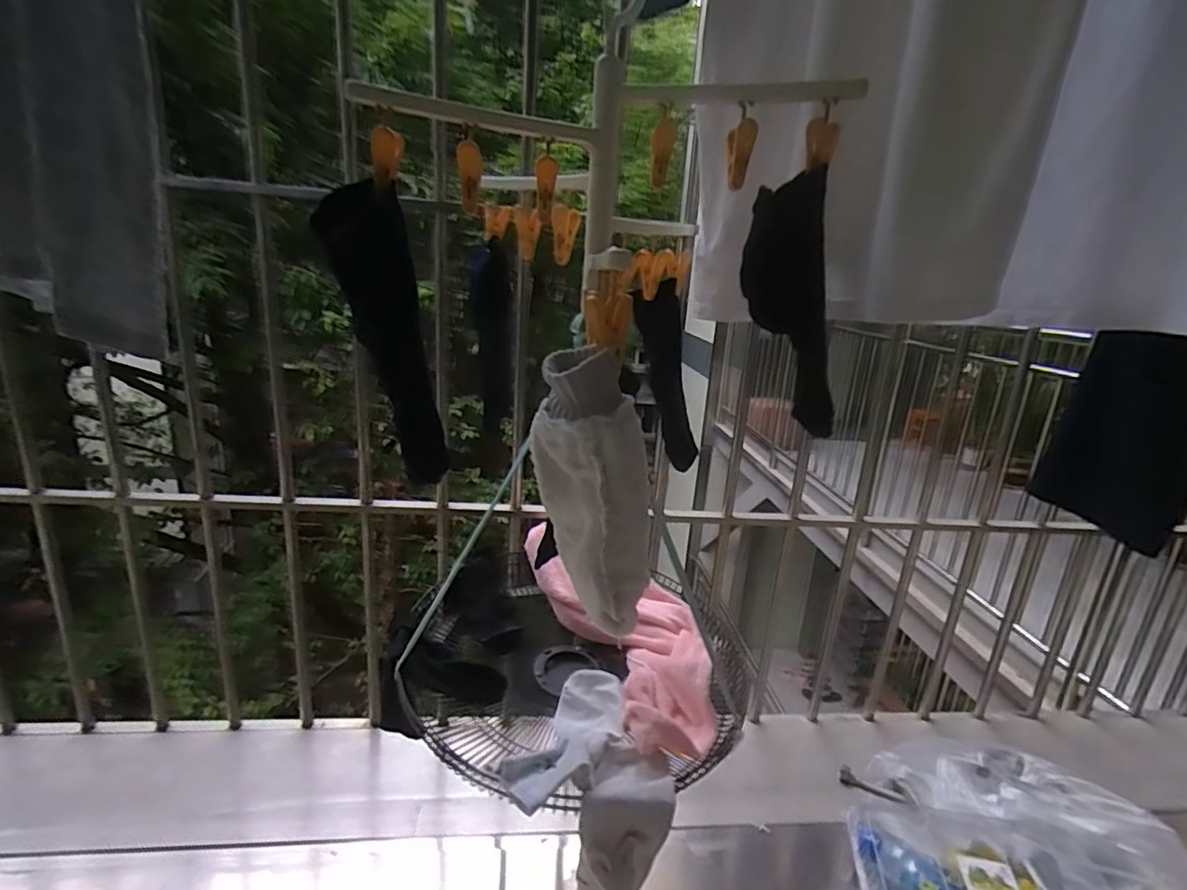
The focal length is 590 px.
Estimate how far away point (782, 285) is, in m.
0.536
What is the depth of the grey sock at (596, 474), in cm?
41.2
